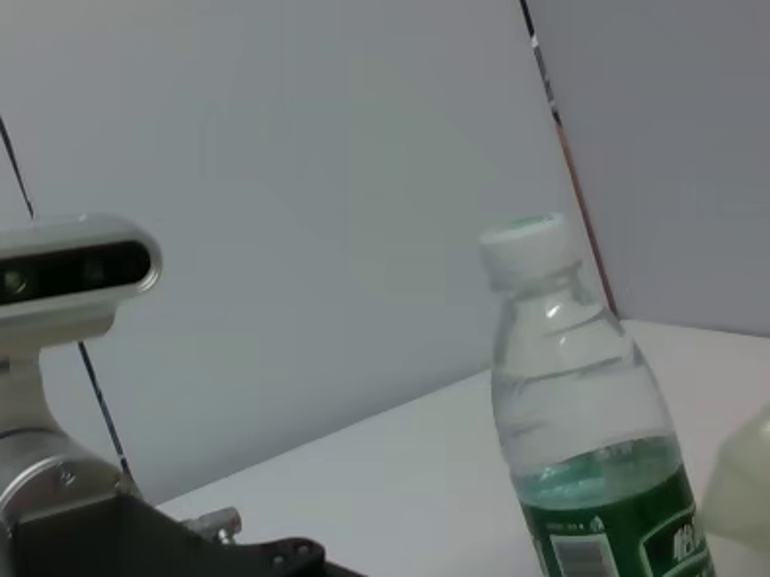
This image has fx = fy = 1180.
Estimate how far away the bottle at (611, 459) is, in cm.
40.5
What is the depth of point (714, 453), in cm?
62.5
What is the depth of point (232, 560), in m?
0.34
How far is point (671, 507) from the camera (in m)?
0.41
